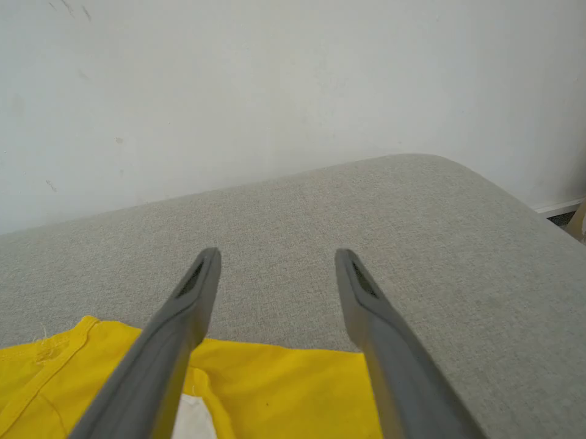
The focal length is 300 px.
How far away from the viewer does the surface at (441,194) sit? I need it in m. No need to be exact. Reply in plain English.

In camera coordinates, the surface at (441,194) has a depth of 0.32 meters.

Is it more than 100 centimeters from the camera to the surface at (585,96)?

no

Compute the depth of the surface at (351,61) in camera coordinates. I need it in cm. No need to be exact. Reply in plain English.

Relative to the camera, the surface at (351,61) sits at a depth of 41 centimeters.

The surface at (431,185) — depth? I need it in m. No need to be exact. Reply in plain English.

From the viewpoint of this photo, the surface at (431,185) is 0.34 meters away.

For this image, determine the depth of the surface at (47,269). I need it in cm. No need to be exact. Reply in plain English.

Seen from the camera, the surface at (47,269) lies at a depth of 26 centimeters.

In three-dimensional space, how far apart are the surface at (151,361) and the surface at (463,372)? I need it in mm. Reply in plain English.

The surface at (151,361) and the surface at (463,372) sit about 174 millimeters from each other.

